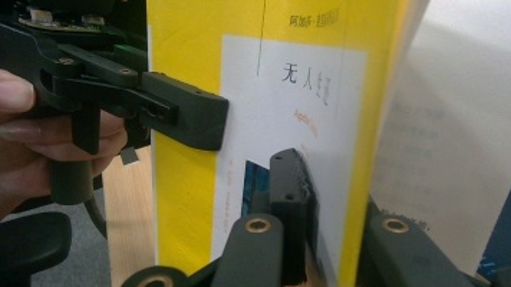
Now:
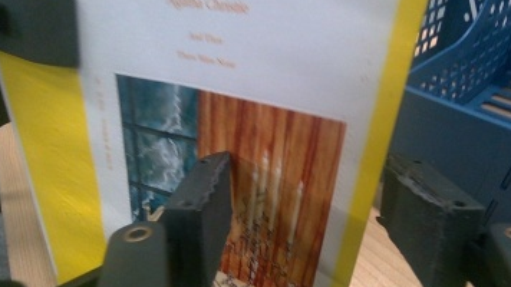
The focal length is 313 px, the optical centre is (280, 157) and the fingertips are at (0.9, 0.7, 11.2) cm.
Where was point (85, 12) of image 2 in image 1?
[234, 112]
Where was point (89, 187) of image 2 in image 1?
[204, 243]
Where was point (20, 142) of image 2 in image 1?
[156, 198]
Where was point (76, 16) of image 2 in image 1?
[227, 114]
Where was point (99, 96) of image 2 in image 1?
[229, 174]
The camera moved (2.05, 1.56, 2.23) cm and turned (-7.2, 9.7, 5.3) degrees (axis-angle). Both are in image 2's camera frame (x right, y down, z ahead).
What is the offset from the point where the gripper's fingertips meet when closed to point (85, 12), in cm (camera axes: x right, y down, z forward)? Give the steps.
In image 1: (234, 112)
Lens distortion: small
With the camera's turn undone = (234, 112) rotated by (7.2, -9.7, -5.3) degrees = (170, 75)
Shift in x = 170 - 85 = 85 px
Pixels from centre = 170 - 280 = -110 px
Depth = (focal length · move right - pixels from centre · move ahead) / shift = (313 · 2.05 - (-110) · 2.23) / 85 = (641.65 - (-245.3)) / 85 = 886.95 / 85 = 10.4 cm
Right of the camera = (x - centre x) · depth / focal length = (85 - 280) · 10.4 / 313 = -6.5 cm
Down from the camera = (y - centre y) · depth / focal length = (12 - 157) · 10.4 / 313 = -4.8 cm
From the fingertips = (right, down, depth) - fingertips = (-6.5, -4.8, 10.4) - (0.9, 0.7, 11.2) = (-7.4, -5.5, -0.8) cm
Between the fingers? no
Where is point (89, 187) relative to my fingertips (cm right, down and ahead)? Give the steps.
In image 1: (204, 243)
Lens distortion: small
With the camera's turn undone = (204, 243) rotated by (7.2, -9.7, -5.3) degrees = (155, 215)
Shift in x = 155 - 89 = 66 px
Pixels from centre = 155 - 280 = -125 px
Depth = (focal length · move right - pixels from centre · move ahead) / shift = (313 · 2.05 - (-125) · 2.23) / 66 = (641.65 - (-278.75)) / 66 = 920.4 / 66 = 13.9 cm
Right of the camera = (x - centre x) · depth / focal length = (89 - 280) · 13.9 / 313 = -8.5 cm
Down from the camera = (y - centre y) · depth / focal length = (187 - 157) · 13.9 / 313 = 1.3 cm
From the fingertips = (right, down, depth) - fingertips = (-8.5, 1.3, 13.9) - (0.9, 0.7, 11.2) = (-9.4, 0.6, 2.7) cm
Between the fingers? no
